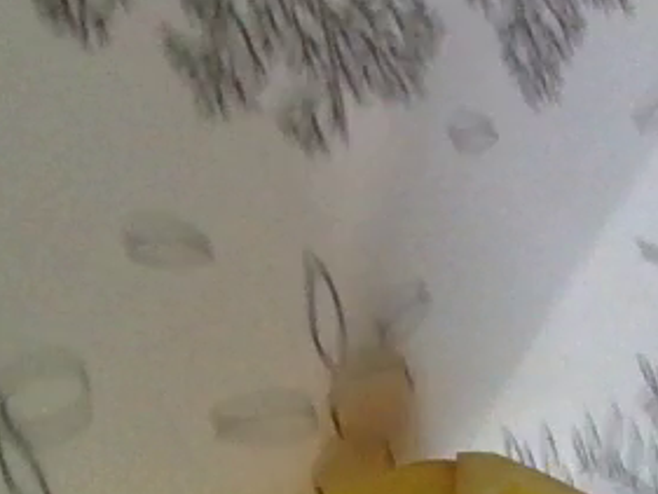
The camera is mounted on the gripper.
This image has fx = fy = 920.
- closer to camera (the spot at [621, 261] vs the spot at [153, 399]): the spot at [153, 399]
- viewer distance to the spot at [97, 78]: 73 millimetres
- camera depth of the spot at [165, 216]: 78 millimetres
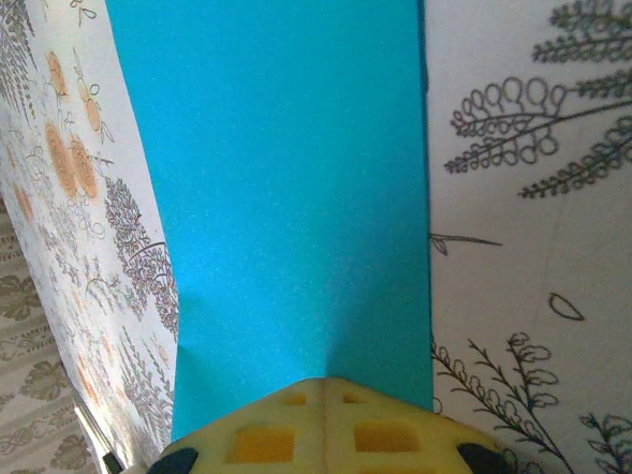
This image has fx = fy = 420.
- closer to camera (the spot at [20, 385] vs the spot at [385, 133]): the spot at [385, 133]
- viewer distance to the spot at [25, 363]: 606 millimetres
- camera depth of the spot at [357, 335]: 79 millimetres
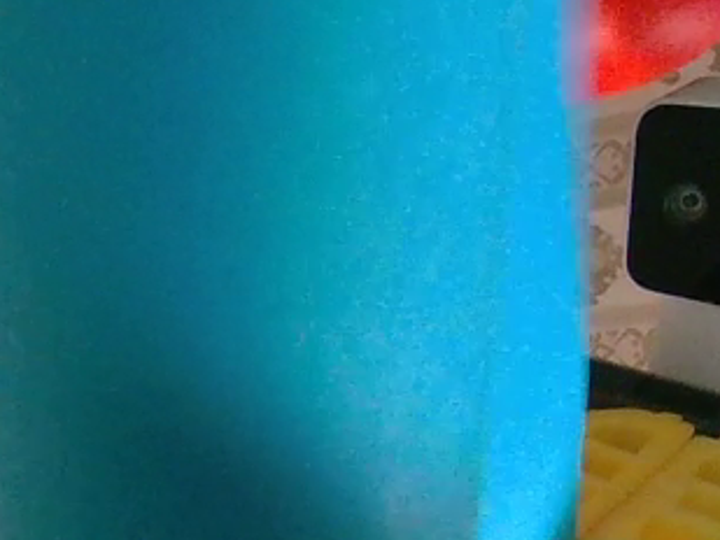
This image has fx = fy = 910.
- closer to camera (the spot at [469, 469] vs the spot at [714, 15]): the spot at [469, 469]
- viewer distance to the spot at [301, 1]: 43 millimetres
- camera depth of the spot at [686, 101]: 194 millimetres
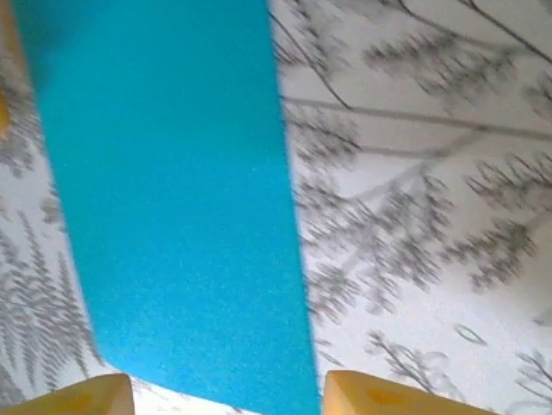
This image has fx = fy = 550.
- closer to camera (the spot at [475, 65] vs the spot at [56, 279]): the spot at [475, 65]
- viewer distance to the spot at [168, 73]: 139 millimetres
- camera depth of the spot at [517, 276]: 104 millimetres
